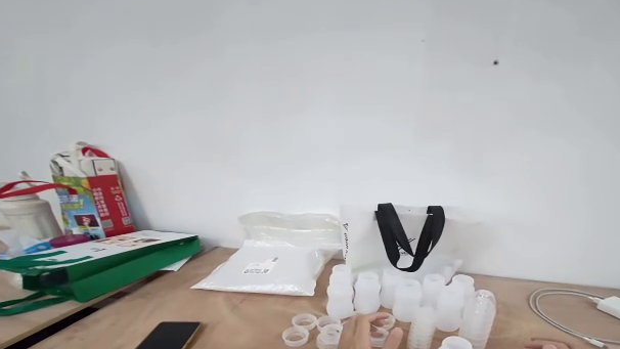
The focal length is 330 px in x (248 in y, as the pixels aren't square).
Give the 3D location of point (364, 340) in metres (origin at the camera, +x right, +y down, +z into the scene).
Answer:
(0.068, 0.279, 0.364)

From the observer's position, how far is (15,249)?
0.777 meters

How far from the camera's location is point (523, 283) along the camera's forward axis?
64.3 centimetres

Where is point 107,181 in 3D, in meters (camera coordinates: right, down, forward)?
(-0.541, 0.038, 0.983)

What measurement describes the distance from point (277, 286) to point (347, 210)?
25.9cm

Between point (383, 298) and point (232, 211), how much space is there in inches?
21.31

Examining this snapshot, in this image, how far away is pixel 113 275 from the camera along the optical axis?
748 millimetres

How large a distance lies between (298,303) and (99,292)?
43.5 centimetres

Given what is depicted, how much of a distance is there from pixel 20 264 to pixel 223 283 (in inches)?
15.28

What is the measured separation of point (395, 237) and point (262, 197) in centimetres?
44.3

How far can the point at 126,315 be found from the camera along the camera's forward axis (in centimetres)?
64.1

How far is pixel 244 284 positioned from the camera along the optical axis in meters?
0.684

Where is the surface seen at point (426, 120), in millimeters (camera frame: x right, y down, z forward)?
(239, -138, 679)

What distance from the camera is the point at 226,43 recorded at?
34.52 inches

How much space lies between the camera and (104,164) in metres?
0.987

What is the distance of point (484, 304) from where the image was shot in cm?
40.9

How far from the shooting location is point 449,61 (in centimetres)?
65.7
